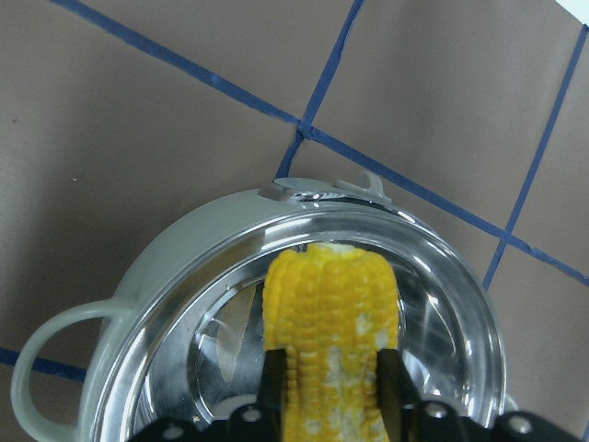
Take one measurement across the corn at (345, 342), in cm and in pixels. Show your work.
Actual span ~ 5.3 cm
Endpoints: (265, 342), (397, 342)
Span in pixels = 397 - 265 = 132 px
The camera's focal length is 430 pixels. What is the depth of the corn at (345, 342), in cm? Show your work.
Distance = focal length * actual span / span in pixels = 430 * 5.3 / 132 = 17.3 cm
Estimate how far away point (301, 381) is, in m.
0.167
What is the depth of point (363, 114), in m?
0.363
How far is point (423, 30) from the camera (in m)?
0.374
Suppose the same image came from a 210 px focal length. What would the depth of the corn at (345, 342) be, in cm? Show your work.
Distance = focal length * actual span / span in pixels = 210 * 5.3 / 132 = 8.4 cm
